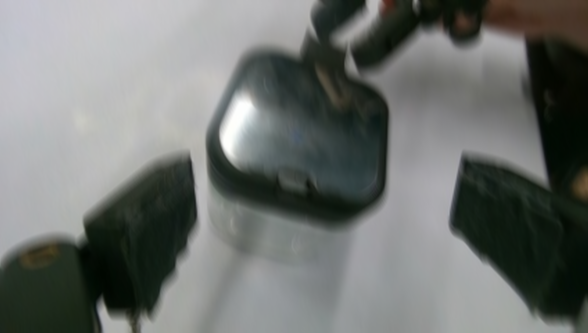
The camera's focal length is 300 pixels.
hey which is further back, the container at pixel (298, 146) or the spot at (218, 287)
spot at (218, 287)
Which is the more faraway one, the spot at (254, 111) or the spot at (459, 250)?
spot at (459, 250)
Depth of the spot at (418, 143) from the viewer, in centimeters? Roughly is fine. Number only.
26
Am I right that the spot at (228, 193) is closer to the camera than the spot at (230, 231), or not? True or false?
true
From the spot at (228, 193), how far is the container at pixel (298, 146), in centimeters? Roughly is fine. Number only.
3
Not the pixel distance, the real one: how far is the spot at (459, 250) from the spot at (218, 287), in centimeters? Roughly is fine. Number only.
17
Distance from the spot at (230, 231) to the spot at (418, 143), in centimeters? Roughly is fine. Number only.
18
